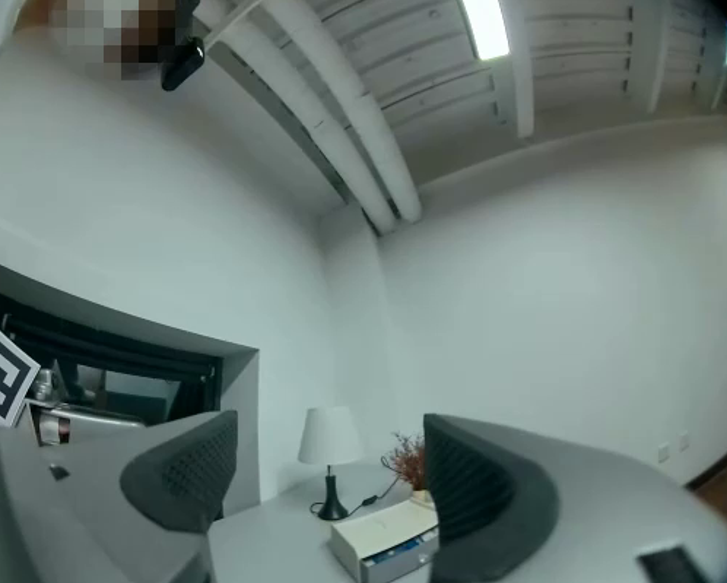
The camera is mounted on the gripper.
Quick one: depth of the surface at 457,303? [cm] 134.5cm.
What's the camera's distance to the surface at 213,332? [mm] 646mm.
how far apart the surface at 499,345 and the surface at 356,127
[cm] 140.3cm.
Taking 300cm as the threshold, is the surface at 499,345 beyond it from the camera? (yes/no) No.
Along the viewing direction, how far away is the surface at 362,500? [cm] 58.4cm.
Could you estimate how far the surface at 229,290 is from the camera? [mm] 772mm.
